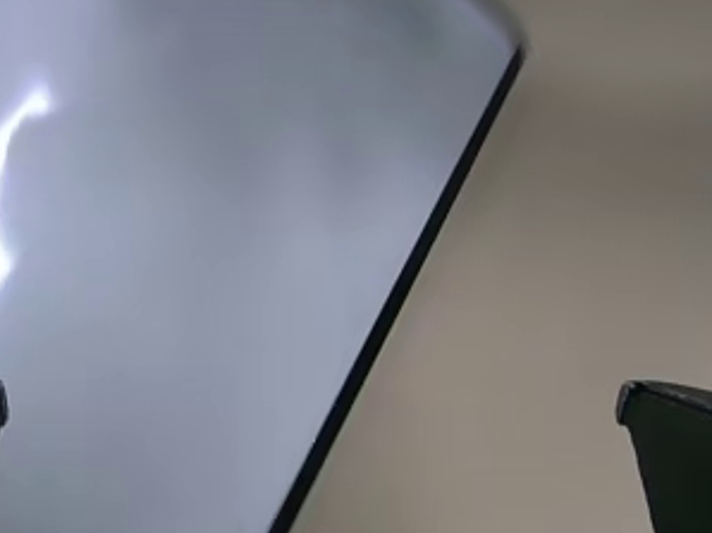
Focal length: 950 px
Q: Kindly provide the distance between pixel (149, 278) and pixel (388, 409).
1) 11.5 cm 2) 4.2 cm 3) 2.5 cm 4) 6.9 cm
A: 4
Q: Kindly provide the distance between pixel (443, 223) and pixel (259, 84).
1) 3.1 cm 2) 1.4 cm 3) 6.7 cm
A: 3
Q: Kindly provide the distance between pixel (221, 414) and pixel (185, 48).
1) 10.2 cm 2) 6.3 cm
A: 1
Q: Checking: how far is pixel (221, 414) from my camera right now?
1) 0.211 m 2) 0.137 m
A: 1
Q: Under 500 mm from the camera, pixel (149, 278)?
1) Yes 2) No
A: 1
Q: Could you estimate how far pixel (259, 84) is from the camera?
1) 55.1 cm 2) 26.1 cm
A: 2
